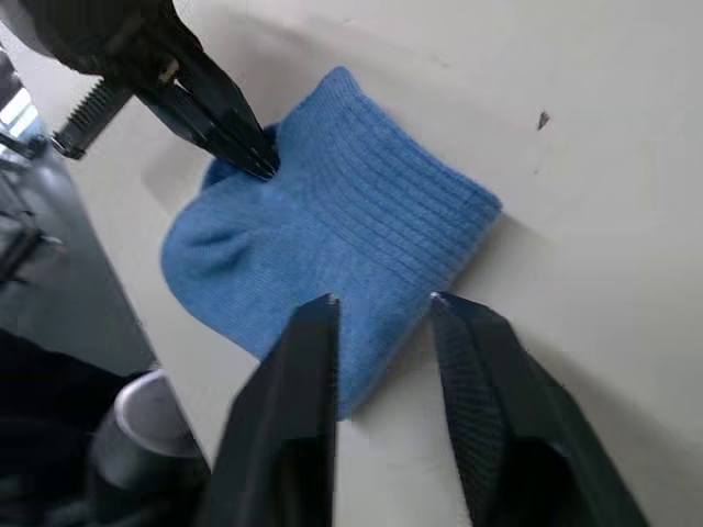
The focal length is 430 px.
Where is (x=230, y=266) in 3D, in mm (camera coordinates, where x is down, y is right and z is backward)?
(1, -45, -157)

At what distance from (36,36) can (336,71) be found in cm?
10.9

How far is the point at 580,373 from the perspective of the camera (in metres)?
0.107

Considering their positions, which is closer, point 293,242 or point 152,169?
point 293,242

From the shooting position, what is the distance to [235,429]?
0.205ft

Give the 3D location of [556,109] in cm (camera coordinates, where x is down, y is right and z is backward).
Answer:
(-4.9, 6.5, -13.7)

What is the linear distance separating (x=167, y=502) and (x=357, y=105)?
31.6 centimetres

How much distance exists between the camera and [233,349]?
0.534ft

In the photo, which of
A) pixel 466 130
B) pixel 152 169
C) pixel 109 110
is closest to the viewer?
pixel 466 130

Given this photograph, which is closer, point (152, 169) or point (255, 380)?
point (255, 380)

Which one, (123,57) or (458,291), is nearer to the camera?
(458,291)

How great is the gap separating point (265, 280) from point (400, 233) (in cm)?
5.2

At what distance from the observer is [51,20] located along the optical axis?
5.72 inches

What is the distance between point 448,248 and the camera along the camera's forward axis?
124 mm

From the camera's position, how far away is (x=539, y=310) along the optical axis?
11.7cm

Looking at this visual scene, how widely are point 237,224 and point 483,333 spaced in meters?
0.111

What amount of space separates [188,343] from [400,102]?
5.04 inches

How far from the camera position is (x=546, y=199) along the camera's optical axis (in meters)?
0.128

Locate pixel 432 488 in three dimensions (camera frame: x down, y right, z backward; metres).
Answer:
(0.057, 0.020, -0.109)

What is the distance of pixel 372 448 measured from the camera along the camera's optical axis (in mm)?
121

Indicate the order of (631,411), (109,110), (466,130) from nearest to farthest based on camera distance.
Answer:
(631,411), (466,130), (109,110)

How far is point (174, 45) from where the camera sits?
6.71 inches

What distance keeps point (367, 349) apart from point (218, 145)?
4.18 inches
